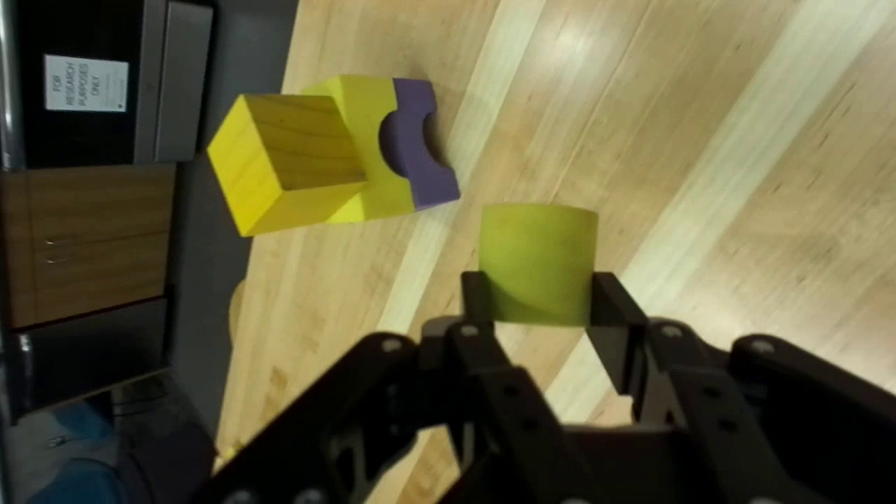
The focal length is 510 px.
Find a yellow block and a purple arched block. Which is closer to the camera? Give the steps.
Yellow block: at (536, 236), depth ≈ 15.6 cm
Purple arched block: at (430, 177), depth ≈ 30.4 cm
Comparison: 15.6 < 30.4
Closer: yellow block
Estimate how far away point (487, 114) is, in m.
0.298
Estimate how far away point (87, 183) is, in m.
2.376
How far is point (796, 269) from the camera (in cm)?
21.2
